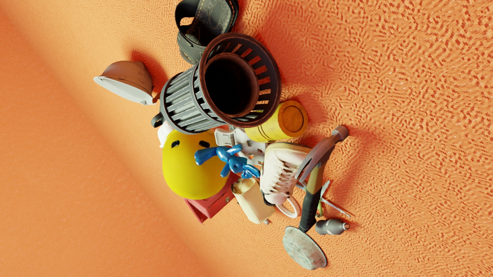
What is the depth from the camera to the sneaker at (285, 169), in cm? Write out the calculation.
Edges: (292, 143), (267, 202)
True size across the view ~ 14.0 cm
Size in the image = sqrt((292 - 267)**2 + (202 - 143)**2) = 64 px
Focal length ~ 350 px
Depth = focal length * true size / size in the image = 350 * 14.0 / 64 = 76.6 cm
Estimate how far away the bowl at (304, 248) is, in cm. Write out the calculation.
Edges: (285, 227), (324, 266)
True size across the view ~ 16.3 cm
Size in the image = sqrt((324 - 285)**2 + (266 - 227)**2) = 55 px
Depth = focal length * true size / size in the image = 350 * 16.3 / 55 = 103.7 cm
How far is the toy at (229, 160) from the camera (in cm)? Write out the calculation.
Edges: (194, 155), (260, 175)
True size across the view ~ 16.7 cm
Size in the image = sqrt((260 - 194)**2 + (175 - 155)**2) = 69 px
Depth = focal length * true size / size in the image = 350 * 16.7 / 69 = 84.7 cm
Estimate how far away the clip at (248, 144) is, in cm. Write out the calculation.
Edges: (215, 129), (263, 159)
True size across the view ~ 14.1 cm
Size in the image = sqrt((263 - 215)**2 + (159 - 129)**2) = 57 px
Depth = focal length * true size / size in the image = 350 * 14.1 / 57 = 86.6 cm
